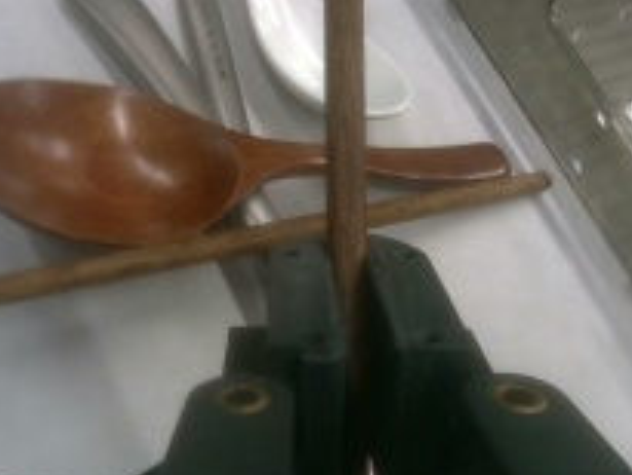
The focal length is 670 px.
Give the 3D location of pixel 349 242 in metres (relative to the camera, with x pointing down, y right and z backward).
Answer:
(0.001, 0.004, -0.090)

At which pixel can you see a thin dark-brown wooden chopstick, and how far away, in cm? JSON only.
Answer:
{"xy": [343, 106], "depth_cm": 9.1}

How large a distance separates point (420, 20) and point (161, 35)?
0.118 metres

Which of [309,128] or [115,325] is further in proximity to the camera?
[309,128]

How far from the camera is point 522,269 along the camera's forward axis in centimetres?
23.0

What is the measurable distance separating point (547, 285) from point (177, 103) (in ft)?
0.454

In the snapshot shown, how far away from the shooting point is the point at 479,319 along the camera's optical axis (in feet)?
0.687

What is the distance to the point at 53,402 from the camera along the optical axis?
0.137 m

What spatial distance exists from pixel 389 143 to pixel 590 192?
8.5 centimetres

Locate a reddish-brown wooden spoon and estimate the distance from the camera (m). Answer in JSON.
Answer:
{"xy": [94, 158], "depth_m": 0.132}

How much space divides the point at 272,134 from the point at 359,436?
0.130m

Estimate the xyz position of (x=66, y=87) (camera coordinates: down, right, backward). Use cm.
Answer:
(-3.1, -5.1, -13.5)

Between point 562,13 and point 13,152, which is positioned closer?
point 13,152

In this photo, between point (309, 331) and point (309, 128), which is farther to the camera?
point (309, 128)

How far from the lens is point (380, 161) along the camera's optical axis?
205 mm

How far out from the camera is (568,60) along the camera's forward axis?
24.5 cm

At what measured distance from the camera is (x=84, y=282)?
124 millimetres

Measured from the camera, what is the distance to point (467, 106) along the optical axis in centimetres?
25.3

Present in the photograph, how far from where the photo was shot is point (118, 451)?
0.140m
